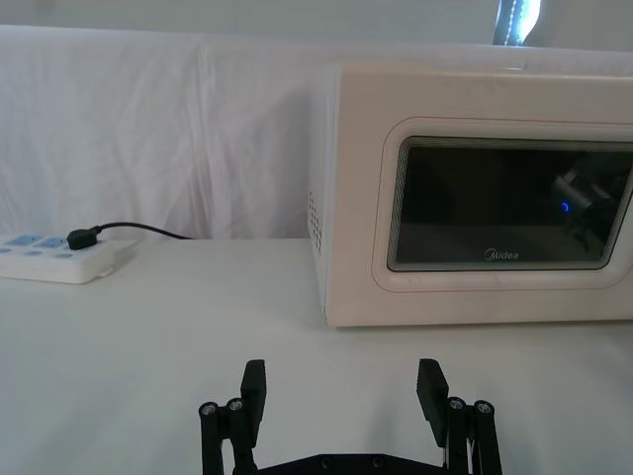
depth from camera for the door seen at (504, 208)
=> Approximately 14.2 inches.
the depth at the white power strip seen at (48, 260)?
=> Approximately 18.3 inches.
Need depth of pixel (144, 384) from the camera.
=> Approximately 12.6 inches.
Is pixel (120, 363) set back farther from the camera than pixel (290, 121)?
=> Nope.
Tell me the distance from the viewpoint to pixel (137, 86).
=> Approximately 23.6 inches.
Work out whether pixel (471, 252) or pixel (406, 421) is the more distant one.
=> Pixel (471, 252).
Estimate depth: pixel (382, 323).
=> Approximately 15.2 inches.
